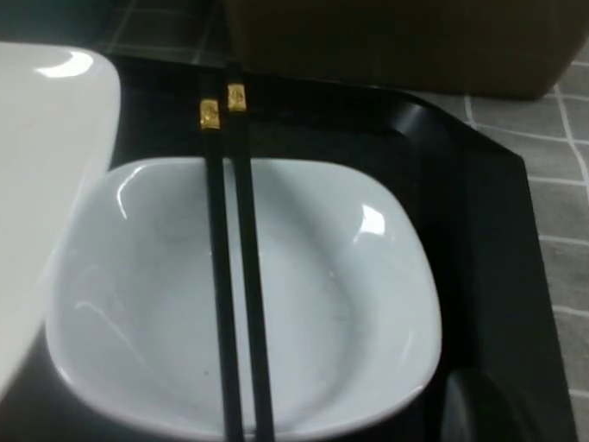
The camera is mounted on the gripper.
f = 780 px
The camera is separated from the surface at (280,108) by 38.3 centimetres.
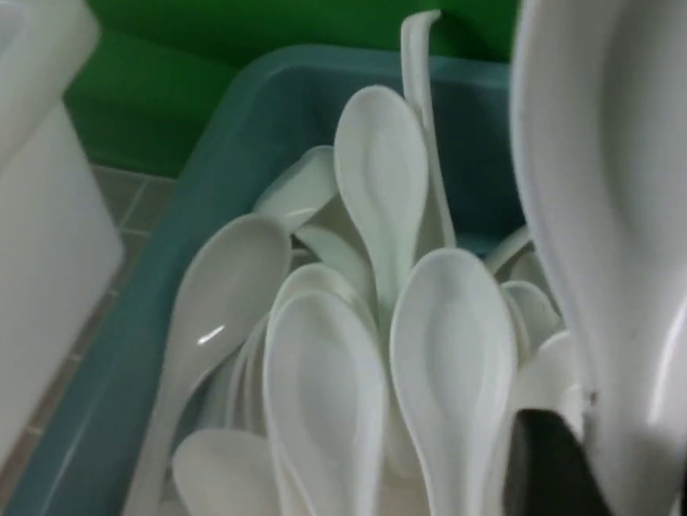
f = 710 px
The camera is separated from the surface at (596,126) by 11.9 centimetres.
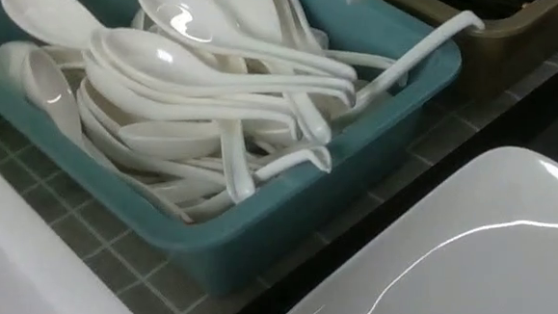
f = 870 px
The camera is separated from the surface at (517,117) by 59.8 centimetres.
